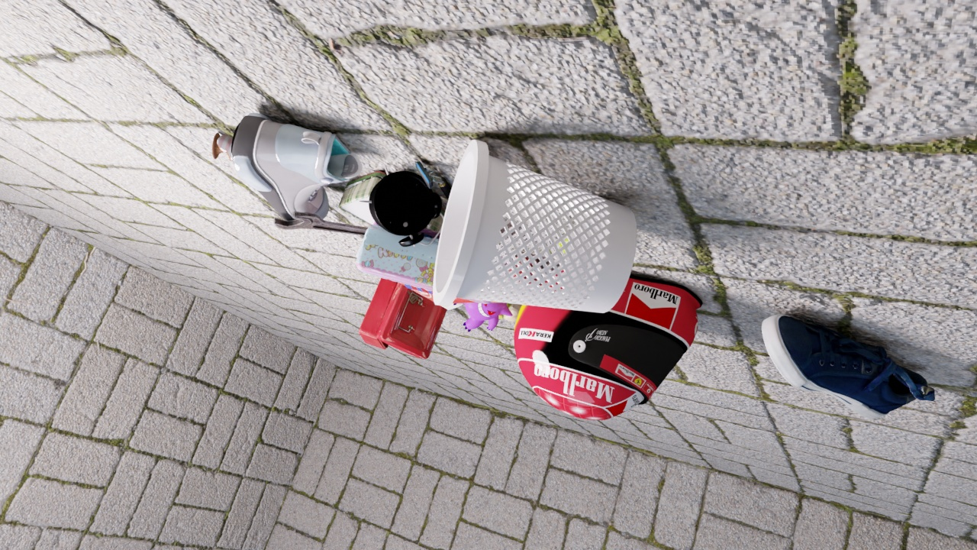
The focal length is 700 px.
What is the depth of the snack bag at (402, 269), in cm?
136.8
